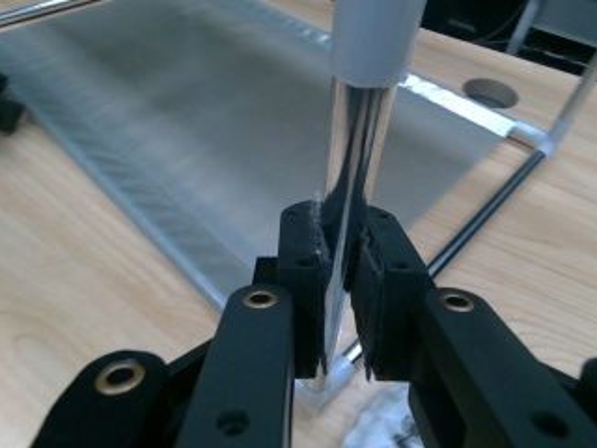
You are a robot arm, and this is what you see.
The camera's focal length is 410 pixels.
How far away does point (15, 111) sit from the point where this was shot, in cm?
29 cm
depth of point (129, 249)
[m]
0.24 m
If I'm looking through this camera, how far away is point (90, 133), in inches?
12 in
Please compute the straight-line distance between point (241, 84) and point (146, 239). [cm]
18 cm
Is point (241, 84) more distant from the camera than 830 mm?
No
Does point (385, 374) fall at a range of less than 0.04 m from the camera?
No
